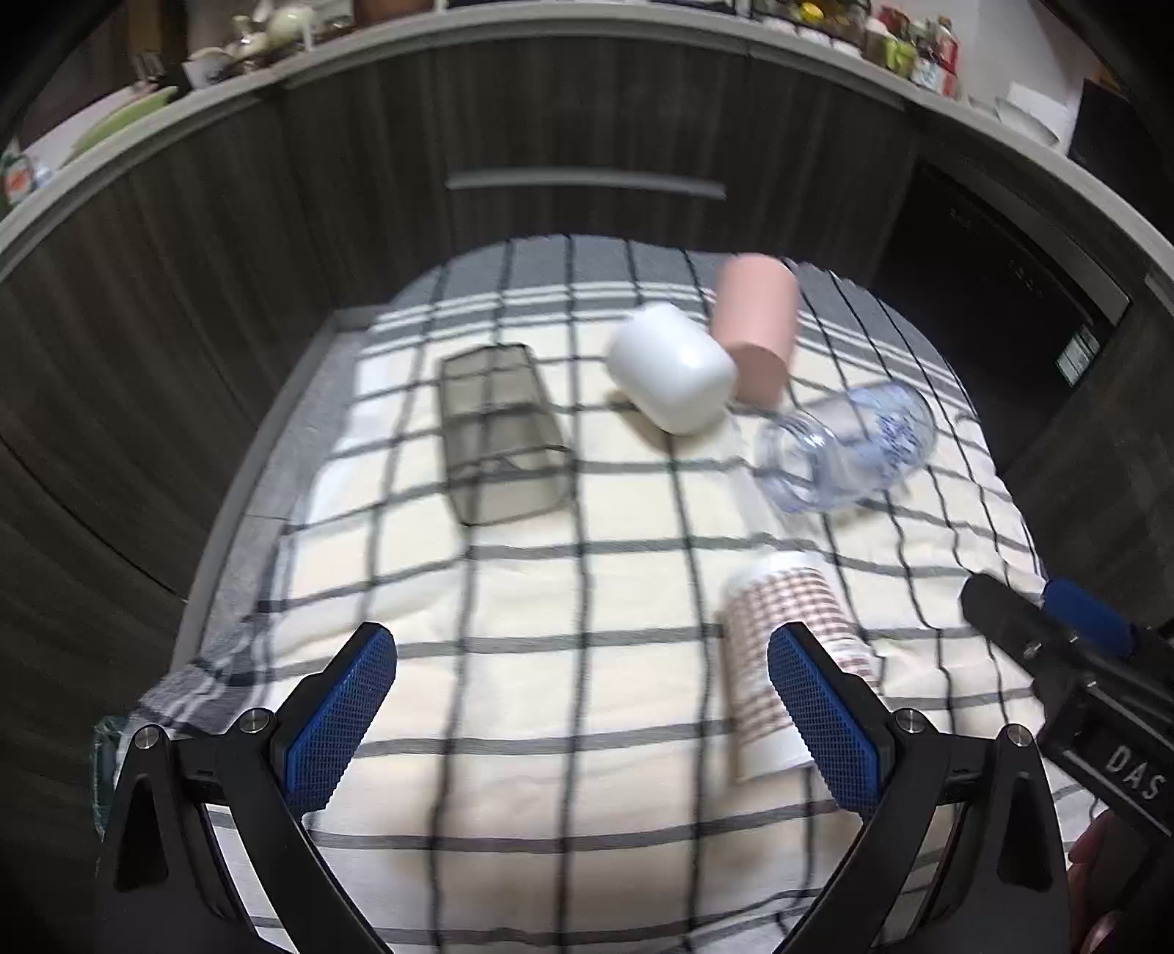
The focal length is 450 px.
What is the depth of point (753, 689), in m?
0.166
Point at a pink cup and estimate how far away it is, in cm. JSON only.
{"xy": [756, 323], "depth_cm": 27.6}
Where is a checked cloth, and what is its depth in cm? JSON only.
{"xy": [588, 588], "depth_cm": 23.2}
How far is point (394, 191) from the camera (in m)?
0.768
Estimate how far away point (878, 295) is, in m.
0.821
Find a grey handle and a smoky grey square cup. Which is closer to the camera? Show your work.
Grey handle: pixel (588, 182), depth ~ 77.1 cm
Smoky grey square cup: pixel (500, 434), depth ~ 28.3 cm
Comparison: 28.3 < 77.1
Closer: smoky grey square cup
